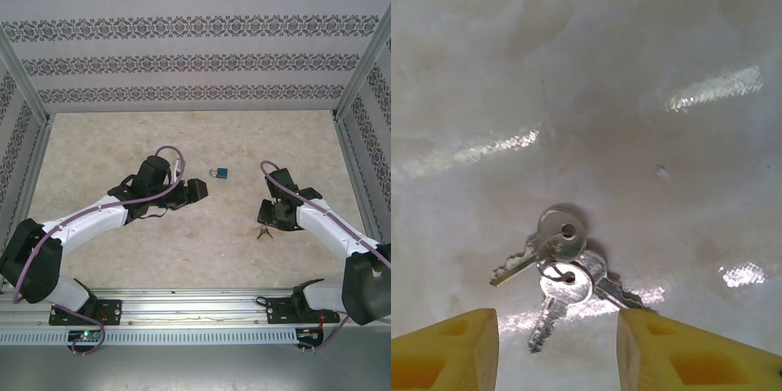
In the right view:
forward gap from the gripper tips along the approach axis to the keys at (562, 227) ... 5.5 centimeters
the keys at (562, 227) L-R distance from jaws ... right: 0.2 centimeters
